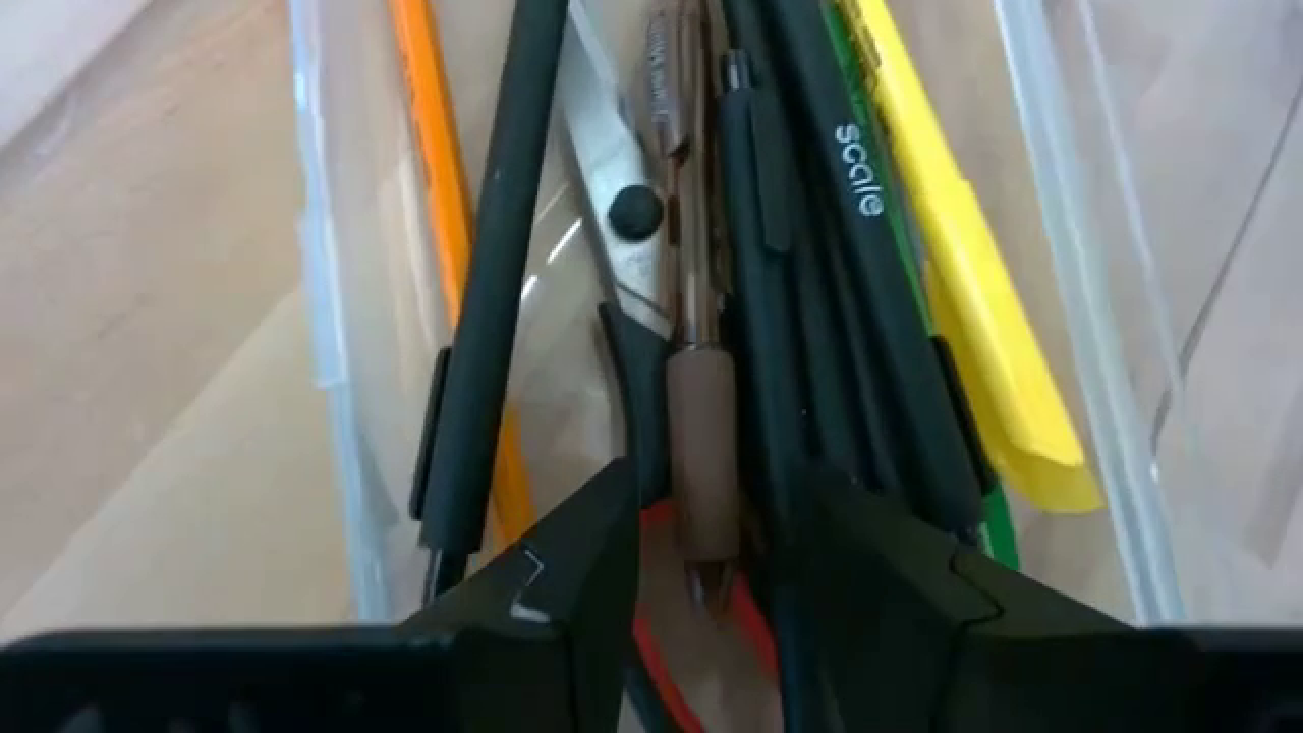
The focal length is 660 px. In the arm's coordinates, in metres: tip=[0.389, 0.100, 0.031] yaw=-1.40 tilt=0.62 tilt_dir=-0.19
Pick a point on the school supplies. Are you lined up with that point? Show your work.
School supplies: at (815, 306)
Where the gripper would land, going straight down: (715, 488)
Gap right in the image ≈ 0.017 m
Gap up in the image ≈ 0.032 m
Image right, in the arm's axes = (cos(yaw), sin(yaw)) = (cos(-1.40), sin(-1.40)) = (0.170, -0.985)
Image up, in the arm's axes = (-sin(yaw), cos(yaw)) = (0.985, 0.170)
Move = gap right * image right + gap up * image up = 0.017 * (0.170, -0.985) + 0.032 * (0.985, 0.170) = (0.034, -0.011) m
Target = tip + move = (0.389, 0.100) + (0.034, -0.011) = (0.423, 0.089) m
Distance to move = sqrt(0.034^2 + (-0.011)^2) = 0.036 m
Lined up (within 0.02 m)? 0.036 >= 0.02, so no
